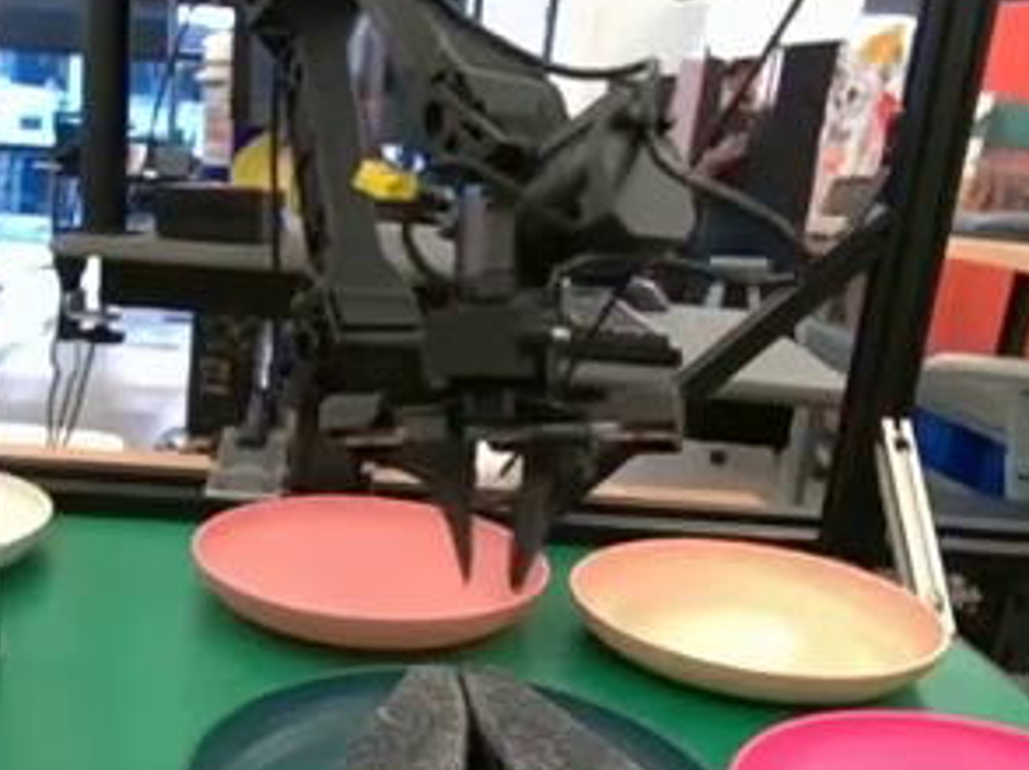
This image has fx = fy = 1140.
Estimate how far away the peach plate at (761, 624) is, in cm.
59.3
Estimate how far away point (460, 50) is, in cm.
61.7
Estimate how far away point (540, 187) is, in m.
0.535
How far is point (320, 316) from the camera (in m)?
0.730
